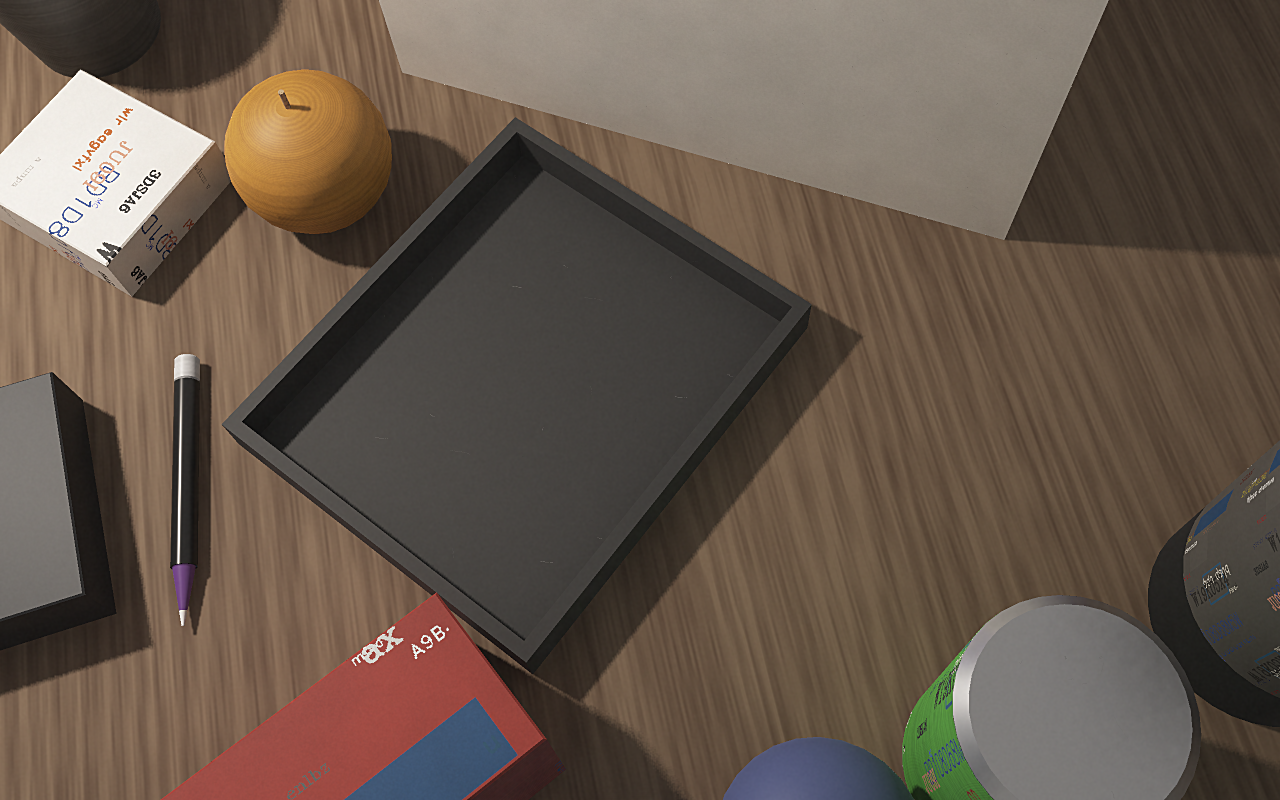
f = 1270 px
Question: depth from camera for the pen near 185,478
I need it in m.
Answer: 0.531m

Question: depth from camera for the box near 108,181
I need it in m.
Answer: 0.570m

Question: depth from camera for pixel 349,732
I need it in m.
Answer: 0.423m

